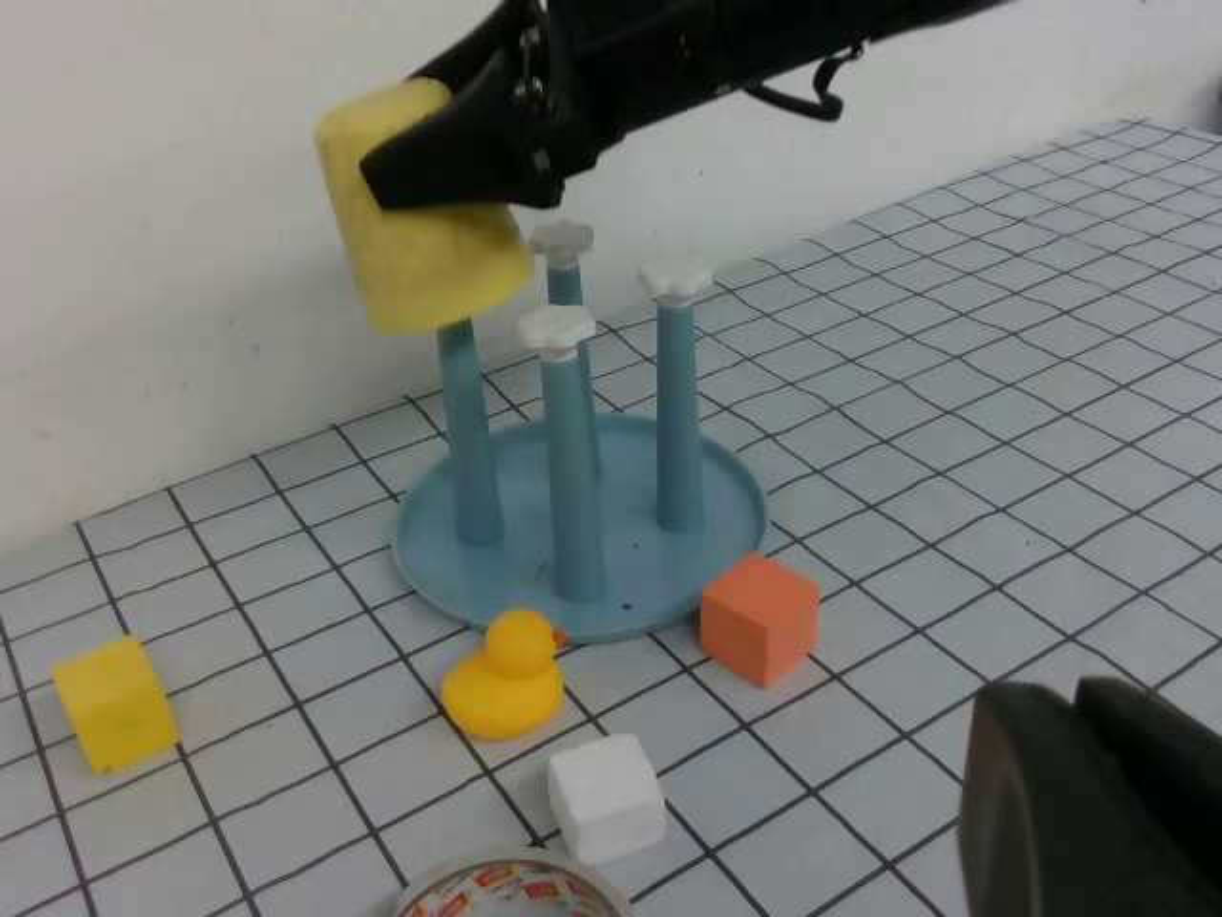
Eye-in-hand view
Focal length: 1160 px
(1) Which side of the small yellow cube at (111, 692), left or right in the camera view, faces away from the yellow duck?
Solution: left
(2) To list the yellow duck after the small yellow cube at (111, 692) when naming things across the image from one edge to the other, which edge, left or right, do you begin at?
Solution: left
